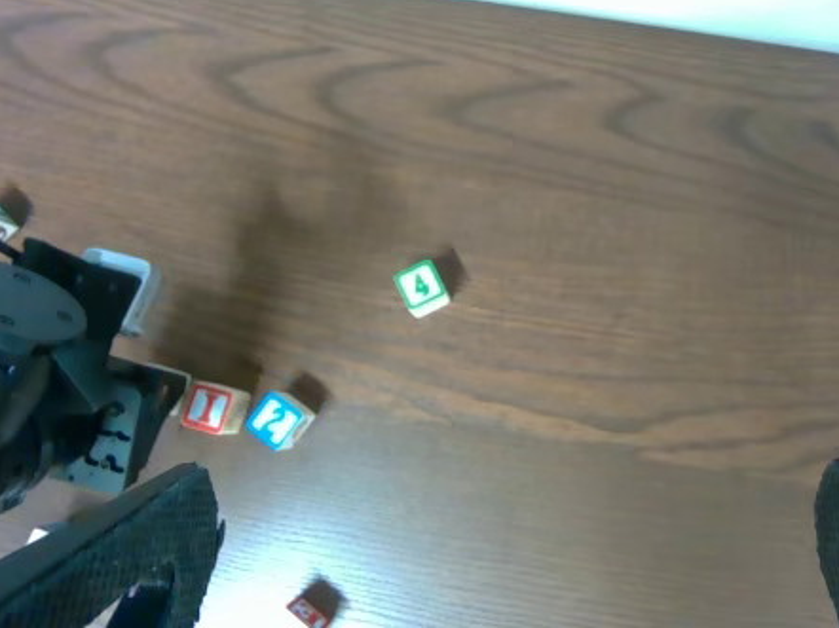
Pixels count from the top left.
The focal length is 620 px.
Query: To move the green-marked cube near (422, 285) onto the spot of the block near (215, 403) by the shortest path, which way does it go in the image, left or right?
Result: Left
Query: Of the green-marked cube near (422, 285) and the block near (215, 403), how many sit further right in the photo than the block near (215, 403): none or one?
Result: One
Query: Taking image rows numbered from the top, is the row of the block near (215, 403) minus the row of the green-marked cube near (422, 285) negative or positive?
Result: Positive
